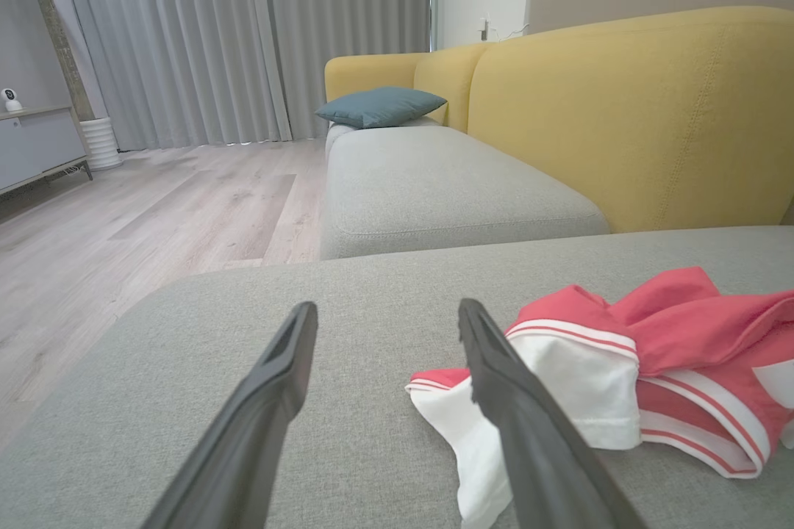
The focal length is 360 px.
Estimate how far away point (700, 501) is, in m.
0.19
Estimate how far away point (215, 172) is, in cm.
253.4
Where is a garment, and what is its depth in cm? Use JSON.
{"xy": [727, 355], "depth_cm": 19.8}
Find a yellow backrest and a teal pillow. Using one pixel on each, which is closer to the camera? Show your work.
Yellow backrest: at (665, 109), depth ≈ 59.7 cm
Teal pillow: at (384, 107), depth ≈ 161.7 cm
Compare the depths: 59.7 < 161.7
Closer to the camera: yellow backrest
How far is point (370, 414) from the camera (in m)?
0.25
